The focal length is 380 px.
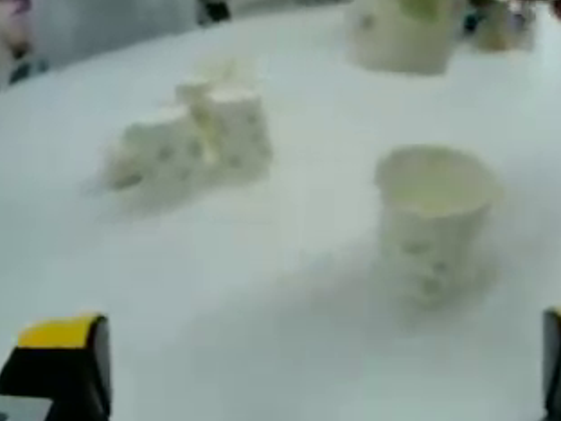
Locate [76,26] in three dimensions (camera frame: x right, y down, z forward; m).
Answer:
(-0.612, -0.506, 0.908)

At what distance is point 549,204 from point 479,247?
9.8 centimetres

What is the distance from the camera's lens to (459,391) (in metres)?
0.178

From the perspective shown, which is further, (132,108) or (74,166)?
(132,108)

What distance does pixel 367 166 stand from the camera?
0.366 metres

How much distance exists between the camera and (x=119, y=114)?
55.3cm

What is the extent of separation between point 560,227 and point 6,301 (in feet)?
1.527

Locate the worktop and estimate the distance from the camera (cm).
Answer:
[297, 144], 41.7 cm

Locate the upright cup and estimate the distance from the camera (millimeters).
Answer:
[436,223], 179 millimeters

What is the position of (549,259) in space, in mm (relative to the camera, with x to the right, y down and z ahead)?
(199, 45, 236)

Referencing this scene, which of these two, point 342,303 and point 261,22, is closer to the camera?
point 342,303

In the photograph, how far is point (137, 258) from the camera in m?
0.293

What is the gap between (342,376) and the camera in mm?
199

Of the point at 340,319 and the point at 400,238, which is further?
the point at 340,319

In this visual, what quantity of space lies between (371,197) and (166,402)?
0.232 metres

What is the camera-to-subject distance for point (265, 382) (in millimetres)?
202

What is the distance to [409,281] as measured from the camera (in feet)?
0.741

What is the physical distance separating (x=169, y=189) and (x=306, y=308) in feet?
0.554

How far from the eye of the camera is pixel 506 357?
0.187 m
